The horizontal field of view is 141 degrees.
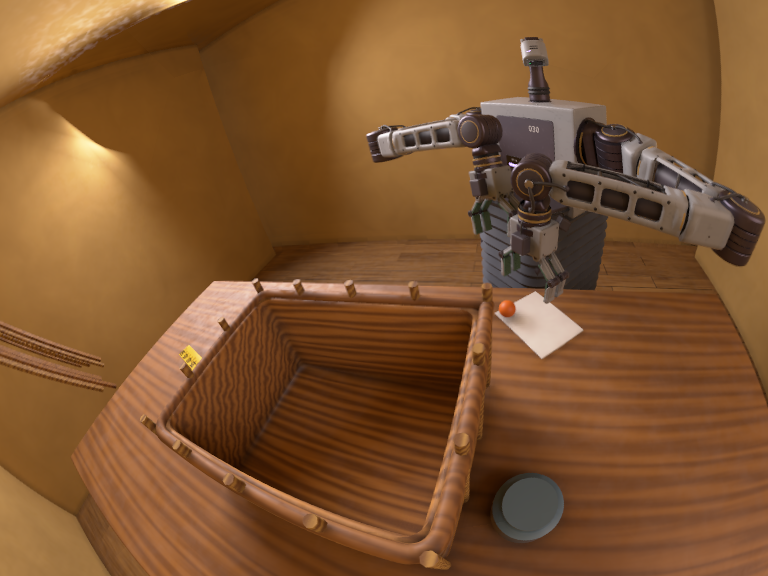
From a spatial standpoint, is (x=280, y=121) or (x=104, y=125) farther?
(x=280, y=121)

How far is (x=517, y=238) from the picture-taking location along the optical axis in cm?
51.6

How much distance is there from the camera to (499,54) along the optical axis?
1552 millimetres

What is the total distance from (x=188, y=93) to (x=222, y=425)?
2744 millimetres

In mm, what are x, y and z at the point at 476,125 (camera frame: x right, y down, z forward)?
(183, -322, 540)

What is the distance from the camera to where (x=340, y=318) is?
0.564 meters

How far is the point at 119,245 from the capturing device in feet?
5.243

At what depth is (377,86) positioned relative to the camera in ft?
6.445

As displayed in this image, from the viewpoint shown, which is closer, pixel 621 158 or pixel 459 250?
pixel 621 158

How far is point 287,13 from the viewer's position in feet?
5.550

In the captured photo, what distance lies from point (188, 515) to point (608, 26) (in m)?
2.943

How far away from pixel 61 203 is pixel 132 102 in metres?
0.919

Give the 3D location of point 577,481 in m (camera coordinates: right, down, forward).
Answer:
(0.320, 0.320, 0.375)

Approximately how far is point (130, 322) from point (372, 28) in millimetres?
2710

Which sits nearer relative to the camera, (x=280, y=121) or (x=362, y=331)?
(x=362, y=331)

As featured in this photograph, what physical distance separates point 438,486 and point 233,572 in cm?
45.9

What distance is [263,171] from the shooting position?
2.768 m

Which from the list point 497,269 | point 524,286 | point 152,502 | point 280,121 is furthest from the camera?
point 280,121

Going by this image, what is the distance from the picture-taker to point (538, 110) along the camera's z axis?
0.636 meters

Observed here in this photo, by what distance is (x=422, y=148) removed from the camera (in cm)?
69.9

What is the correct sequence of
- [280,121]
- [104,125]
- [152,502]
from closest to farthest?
[152,502] → [104,125] → [280,121]

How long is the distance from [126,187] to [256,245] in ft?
4.796

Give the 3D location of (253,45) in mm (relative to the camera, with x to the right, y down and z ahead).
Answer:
(-1116, -2075, 1928)
